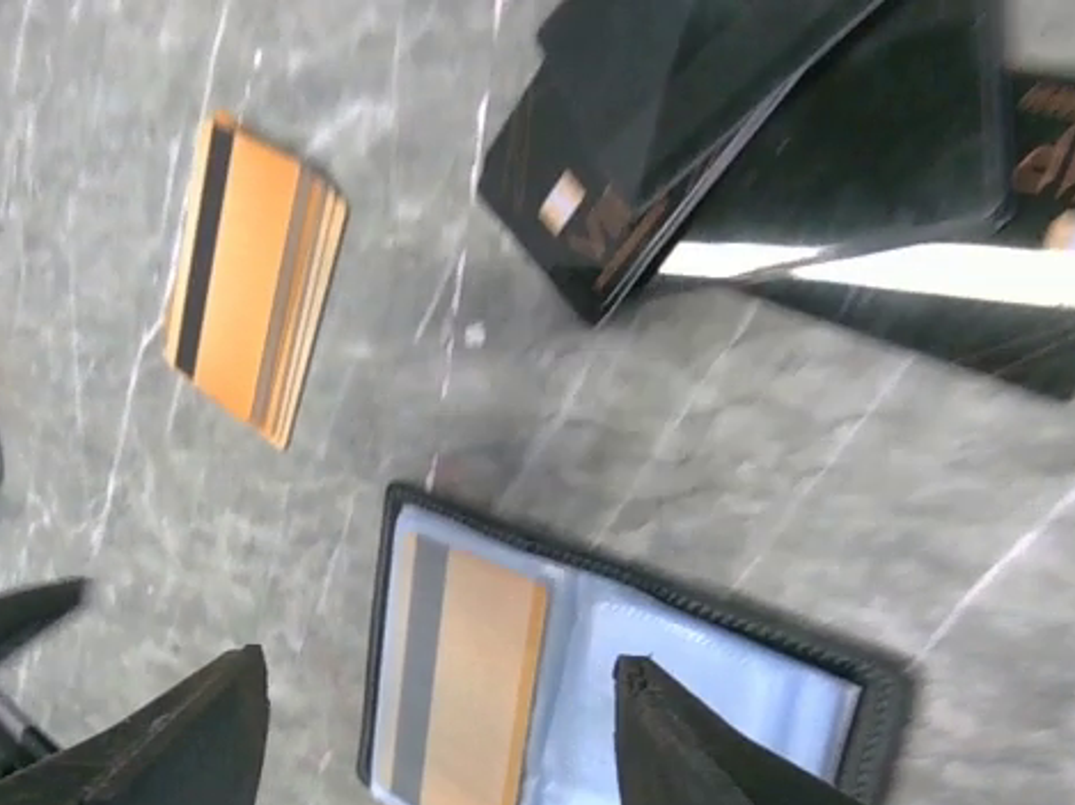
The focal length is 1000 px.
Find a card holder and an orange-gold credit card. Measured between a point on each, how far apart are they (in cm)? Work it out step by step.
Card holder: pixel (512, 613), depth ≈ 26.6 cm
Orange-gold credit card: pixel (269, 207), depth ≈ 31.1 cm
Gap across the image ≈ 14.4 cm
Depth gap = 31.1 − 26.6 = 4.5 cm
Total distance = √(gap across the image² + depth gap²) = √(14.4² + 4.5²) = 15.1 cm
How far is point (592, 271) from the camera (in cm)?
23.4
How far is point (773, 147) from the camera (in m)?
0.203
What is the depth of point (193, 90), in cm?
34.3
